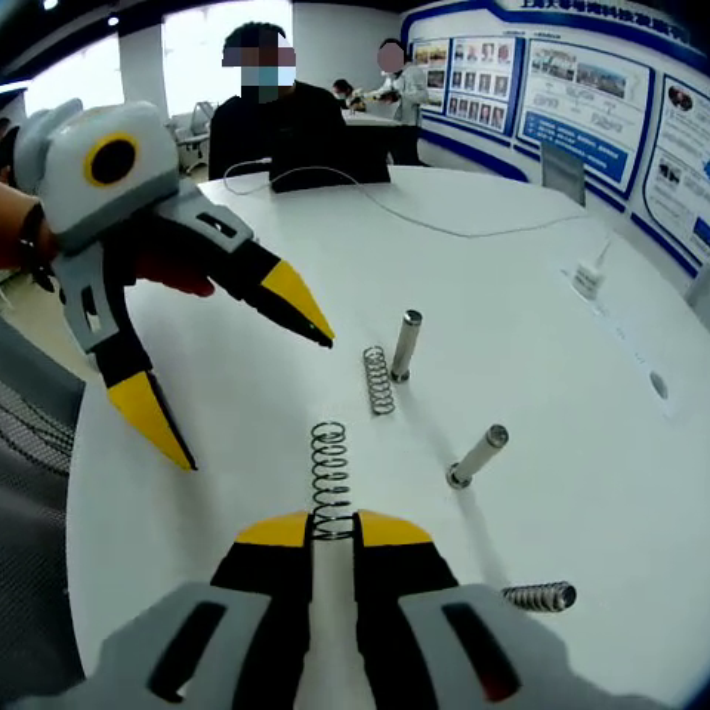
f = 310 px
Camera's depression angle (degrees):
48°
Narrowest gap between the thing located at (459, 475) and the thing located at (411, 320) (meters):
0.071 m
